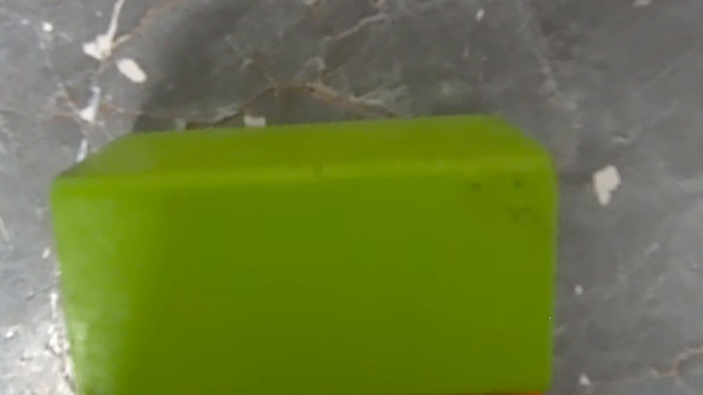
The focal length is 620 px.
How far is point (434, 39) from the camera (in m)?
0.099
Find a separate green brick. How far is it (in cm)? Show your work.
Location: (288, 265)
Endpoints: (60, 277), (553, 251)
Size in pixels = sqrt((553 - 60)**2 + (277 - 251)**2) = 494 px
Actual size ~ 6.0 cm
Distance = focal length * actual size / size in pixels = 620 * 6.0 / 494 = 7.5 cm
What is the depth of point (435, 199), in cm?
7.4
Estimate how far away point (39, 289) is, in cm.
10.7
